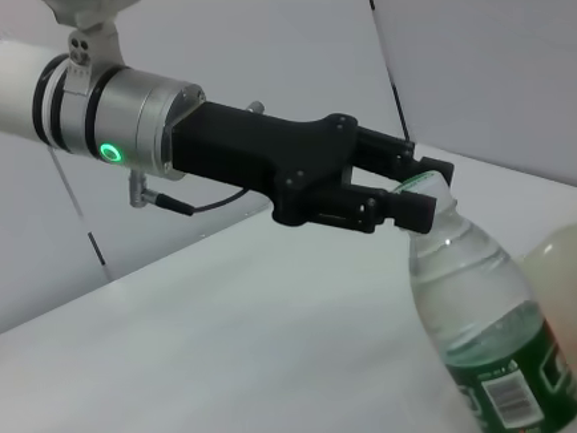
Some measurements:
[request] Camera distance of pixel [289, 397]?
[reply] 59.7 centimetres
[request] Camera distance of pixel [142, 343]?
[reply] 74.9 centimetres
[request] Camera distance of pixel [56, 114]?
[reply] 44.7 centimetres
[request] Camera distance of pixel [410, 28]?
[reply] 91.7 centimetres
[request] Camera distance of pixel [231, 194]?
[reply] 97.1 centimetres
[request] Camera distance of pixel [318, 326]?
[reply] 68.1 centimetres
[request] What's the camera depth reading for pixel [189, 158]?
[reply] 43.7 centimetres
